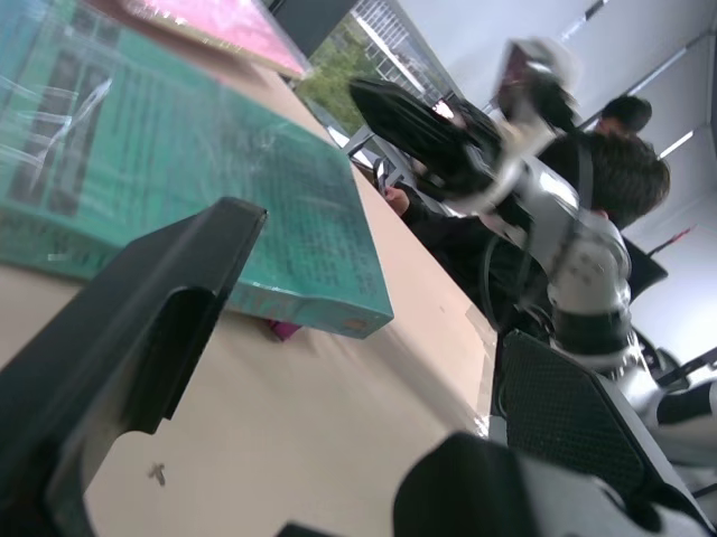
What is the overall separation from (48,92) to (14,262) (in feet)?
0.233

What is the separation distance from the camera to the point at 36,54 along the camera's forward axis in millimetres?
181

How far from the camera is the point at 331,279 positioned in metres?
0.232

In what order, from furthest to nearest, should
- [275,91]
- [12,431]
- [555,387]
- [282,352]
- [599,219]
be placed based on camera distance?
[275,91] > [599,219] > [282,352] > [555,387] > [12,431]

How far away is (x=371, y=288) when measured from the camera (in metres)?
0.249

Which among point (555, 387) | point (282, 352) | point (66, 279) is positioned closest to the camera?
point (555, 387)

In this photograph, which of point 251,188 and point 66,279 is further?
point 251,188

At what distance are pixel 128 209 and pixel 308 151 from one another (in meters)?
0.165

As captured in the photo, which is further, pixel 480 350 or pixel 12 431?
pixel 480 350

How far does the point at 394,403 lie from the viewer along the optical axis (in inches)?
11.25

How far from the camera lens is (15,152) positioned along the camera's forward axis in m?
0.149

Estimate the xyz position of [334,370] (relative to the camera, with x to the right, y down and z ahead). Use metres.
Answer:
(-0.014, 0.058, 0.255)

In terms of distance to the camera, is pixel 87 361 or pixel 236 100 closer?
pixel 87 361

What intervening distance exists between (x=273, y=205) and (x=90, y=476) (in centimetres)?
18.9

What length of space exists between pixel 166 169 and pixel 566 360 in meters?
0.178

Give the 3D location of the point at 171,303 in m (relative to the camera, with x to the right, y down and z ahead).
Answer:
(-0.028, 0.005, 0.066)

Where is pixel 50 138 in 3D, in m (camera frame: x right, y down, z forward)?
(-0.114, -0.050, 0.162)

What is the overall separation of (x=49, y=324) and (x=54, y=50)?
183 millimetres

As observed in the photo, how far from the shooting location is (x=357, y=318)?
0.776 feet

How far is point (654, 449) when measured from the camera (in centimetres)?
6.7

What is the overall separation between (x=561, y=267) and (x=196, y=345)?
0.325 meters

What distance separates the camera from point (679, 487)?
6.1cm

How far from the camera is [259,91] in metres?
0.480
